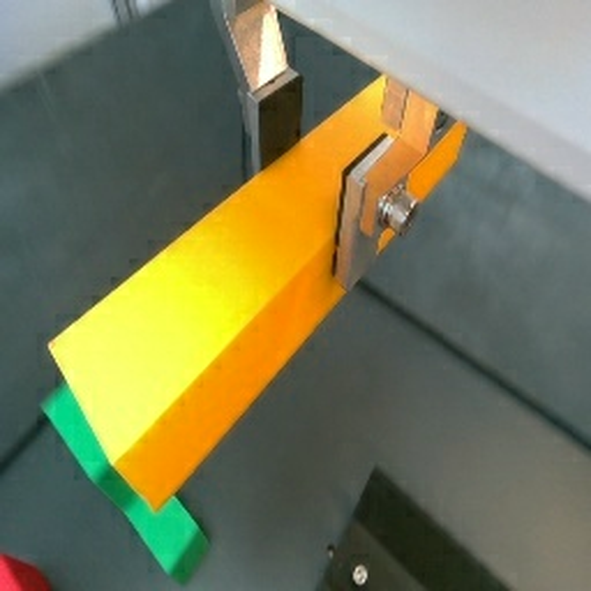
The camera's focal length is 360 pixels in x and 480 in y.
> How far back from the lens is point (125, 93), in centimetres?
39.5
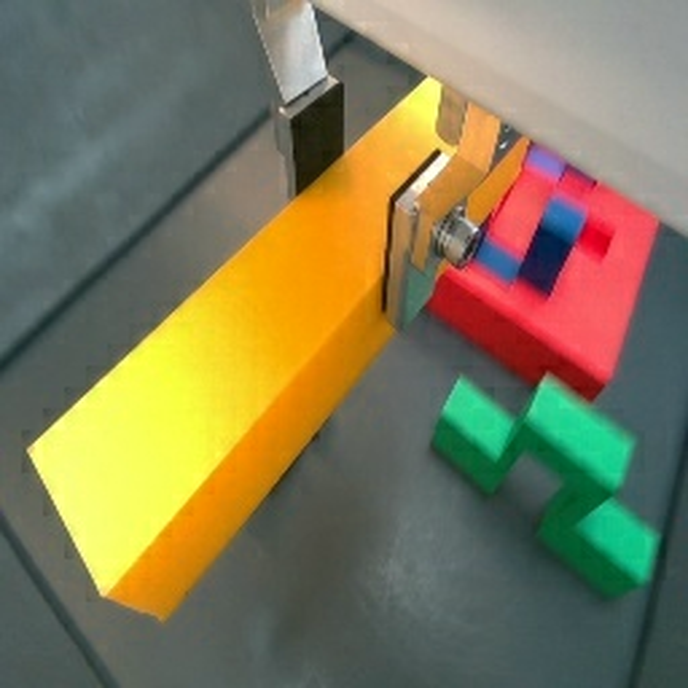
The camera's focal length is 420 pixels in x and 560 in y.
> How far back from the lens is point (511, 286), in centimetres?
38.9
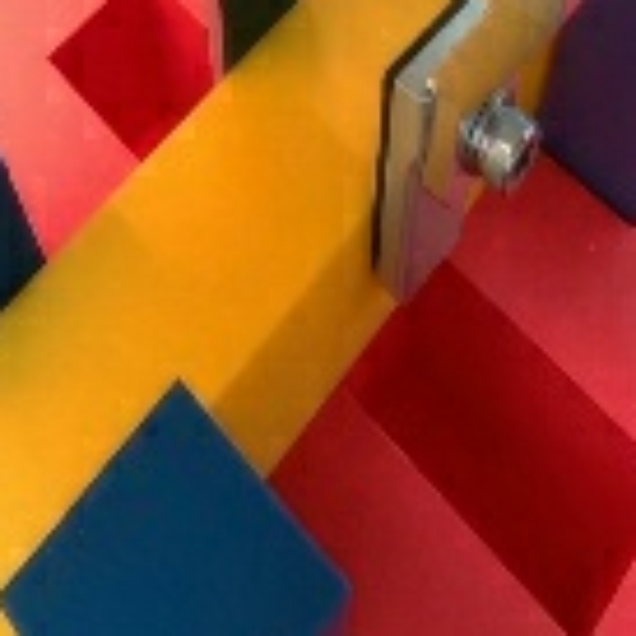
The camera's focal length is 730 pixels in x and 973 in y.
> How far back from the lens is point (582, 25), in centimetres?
15.1
